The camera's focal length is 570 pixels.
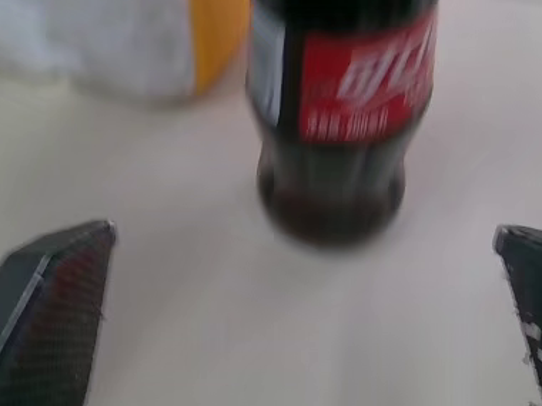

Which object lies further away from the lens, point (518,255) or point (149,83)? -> point (149,83)
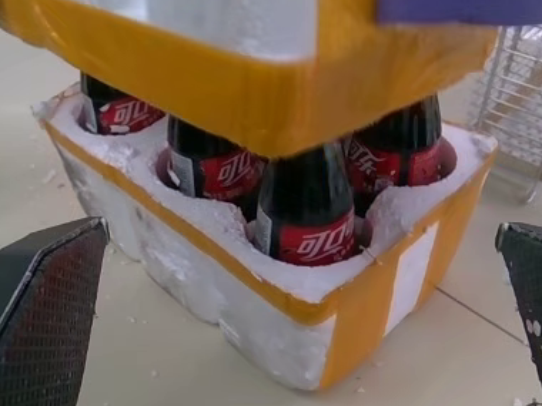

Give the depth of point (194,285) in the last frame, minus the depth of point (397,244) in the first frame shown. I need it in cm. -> 9.8
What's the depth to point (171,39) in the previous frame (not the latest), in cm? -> 22.5
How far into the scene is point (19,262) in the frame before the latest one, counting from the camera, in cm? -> 7.1
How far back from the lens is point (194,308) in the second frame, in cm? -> 34.4
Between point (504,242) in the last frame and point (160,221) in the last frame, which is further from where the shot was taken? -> point (160,221) in the last frame
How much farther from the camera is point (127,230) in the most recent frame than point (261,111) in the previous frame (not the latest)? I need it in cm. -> 18.1
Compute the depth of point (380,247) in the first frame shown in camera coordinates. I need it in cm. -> 22.7
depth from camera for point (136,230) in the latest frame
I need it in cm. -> 34.4
